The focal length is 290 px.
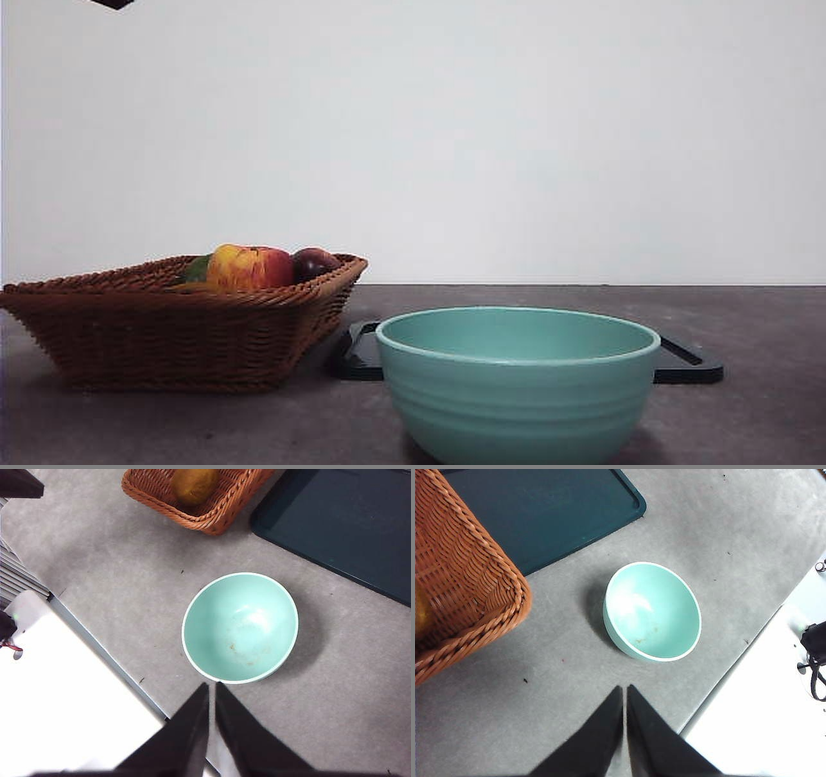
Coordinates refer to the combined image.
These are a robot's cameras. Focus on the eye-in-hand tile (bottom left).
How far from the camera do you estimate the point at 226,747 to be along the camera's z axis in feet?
0.304

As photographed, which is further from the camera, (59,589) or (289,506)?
(59,589)

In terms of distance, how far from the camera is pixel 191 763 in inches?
3.12

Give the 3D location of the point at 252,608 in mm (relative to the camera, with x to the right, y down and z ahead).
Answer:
(50, -16, 346)

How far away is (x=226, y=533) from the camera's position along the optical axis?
40.9 centimetres

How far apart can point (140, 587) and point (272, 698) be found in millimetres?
242

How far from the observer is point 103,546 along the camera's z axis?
482mm

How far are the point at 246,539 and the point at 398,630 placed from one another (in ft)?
0.694

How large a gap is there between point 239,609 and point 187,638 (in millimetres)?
79

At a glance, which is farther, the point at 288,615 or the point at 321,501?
the point at 321,501

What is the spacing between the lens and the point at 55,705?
1.292ft

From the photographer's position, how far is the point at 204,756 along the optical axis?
10.5 cm

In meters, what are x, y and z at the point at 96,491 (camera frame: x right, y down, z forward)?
(-0.214, -0.244, 0.545)

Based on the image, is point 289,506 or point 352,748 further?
point 289,506

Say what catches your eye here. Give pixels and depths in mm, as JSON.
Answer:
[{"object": "brown oval fruit", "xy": [194, 483], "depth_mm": 397}, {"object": "wicker basket", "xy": [218, 507], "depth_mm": 349}]

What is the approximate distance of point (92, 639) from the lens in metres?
0.420

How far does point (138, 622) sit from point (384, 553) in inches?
12.32

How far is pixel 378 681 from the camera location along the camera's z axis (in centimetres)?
28.2
